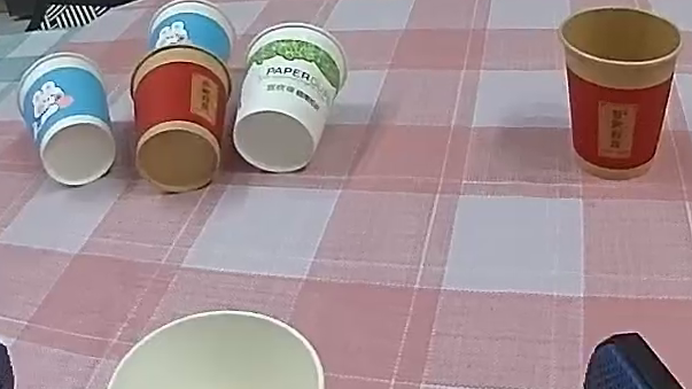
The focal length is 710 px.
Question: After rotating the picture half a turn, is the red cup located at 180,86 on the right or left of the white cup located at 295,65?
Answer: Right.

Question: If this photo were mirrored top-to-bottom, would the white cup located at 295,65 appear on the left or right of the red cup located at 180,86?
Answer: Right.

